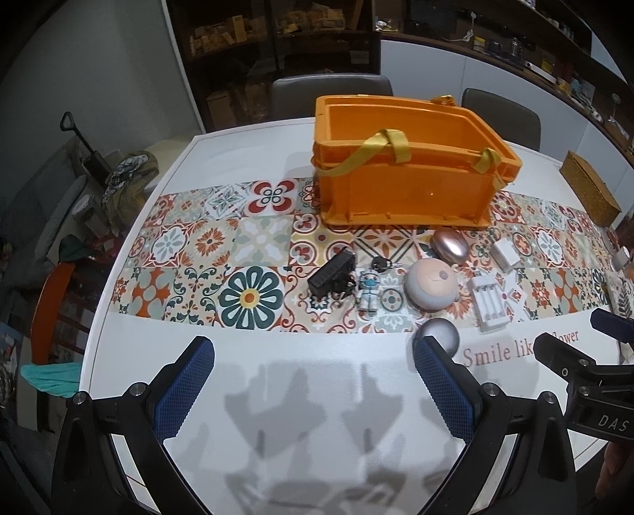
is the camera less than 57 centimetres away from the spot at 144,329 Yes
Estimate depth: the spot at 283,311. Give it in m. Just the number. 0.30
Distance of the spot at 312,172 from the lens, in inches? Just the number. 18
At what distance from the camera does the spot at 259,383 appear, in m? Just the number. 0.26
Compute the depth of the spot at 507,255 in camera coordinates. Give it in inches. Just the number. 11
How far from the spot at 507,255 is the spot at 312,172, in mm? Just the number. 379
